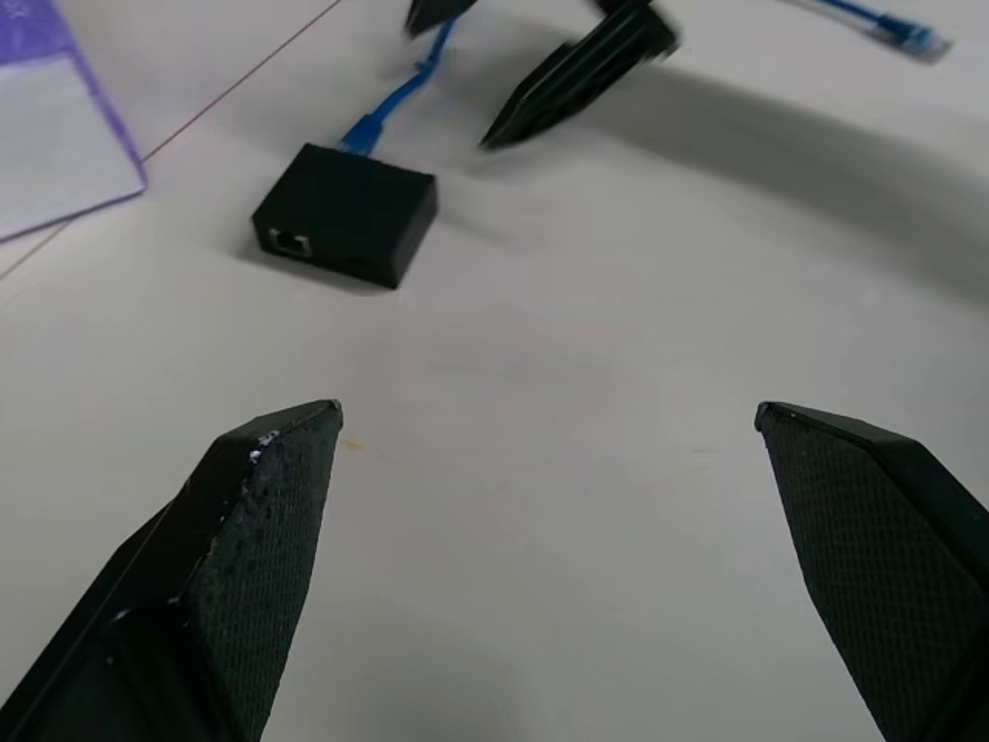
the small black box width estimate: 5.8 cm.
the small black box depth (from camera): 22.0 cm.
